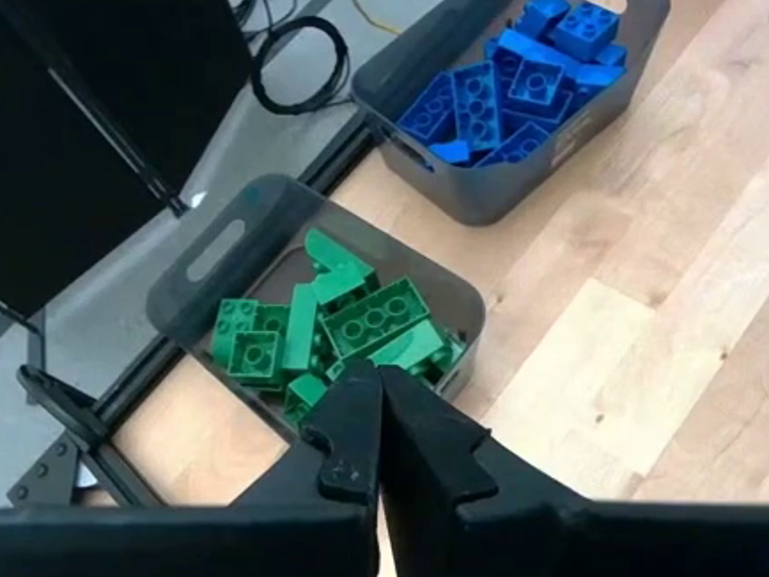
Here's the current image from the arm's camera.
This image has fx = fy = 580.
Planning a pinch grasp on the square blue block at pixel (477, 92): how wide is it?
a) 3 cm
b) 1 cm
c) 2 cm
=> a)
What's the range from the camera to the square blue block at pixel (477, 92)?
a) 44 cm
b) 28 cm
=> a)
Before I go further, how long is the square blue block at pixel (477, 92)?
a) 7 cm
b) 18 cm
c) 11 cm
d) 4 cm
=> a)
